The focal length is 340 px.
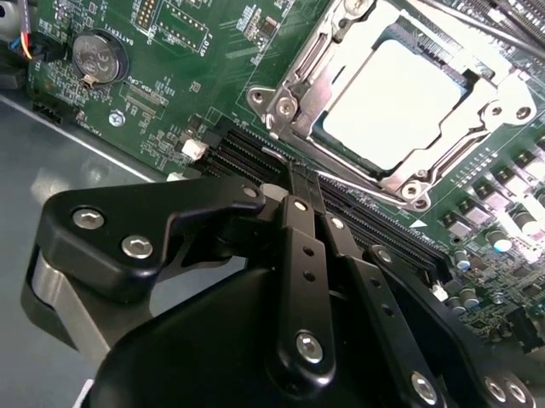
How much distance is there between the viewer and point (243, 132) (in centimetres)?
15.4

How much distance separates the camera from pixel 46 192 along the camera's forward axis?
0.446 ft

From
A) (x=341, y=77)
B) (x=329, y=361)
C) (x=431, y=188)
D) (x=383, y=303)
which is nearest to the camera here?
(x=329, y=361)

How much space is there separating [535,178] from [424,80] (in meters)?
0.07

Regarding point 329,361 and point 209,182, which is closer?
point 329,361

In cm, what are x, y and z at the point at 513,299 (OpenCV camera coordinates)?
(14.1, 5.7, 19.4)

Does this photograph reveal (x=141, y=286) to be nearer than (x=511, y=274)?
Yes

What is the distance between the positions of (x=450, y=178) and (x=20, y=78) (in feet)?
0.67

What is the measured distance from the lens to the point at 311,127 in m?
0.14

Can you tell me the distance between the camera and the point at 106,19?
137mm

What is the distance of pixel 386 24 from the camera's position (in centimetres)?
11.8

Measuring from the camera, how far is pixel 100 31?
138 mm

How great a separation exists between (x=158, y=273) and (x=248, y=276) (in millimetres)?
23

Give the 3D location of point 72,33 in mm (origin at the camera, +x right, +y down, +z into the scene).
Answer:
(-85, -72, 142)

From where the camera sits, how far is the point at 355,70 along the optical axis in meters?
0.13

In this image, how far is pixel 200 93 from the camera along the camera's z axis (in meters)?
0.15

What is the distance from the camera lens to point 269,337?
2.67 inches

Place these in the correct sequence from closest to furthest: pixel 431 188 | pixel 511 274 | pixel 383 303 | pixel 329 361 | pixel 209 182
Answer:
1. pixel 329 361
2. pixel 383 303
3. pixel 209 182
4. pixel 431 188
5. pixel 511 274

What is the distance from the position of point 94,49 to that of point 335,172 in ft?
0.39

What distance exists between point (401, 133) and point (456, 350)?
0.09 meters

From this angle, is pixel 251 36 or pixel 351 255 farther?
pixel 251 36

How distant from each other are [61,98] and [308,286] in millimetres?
152

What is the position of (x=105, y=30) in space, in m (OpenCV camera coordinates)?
(-0.070, -0.072, 0.140)
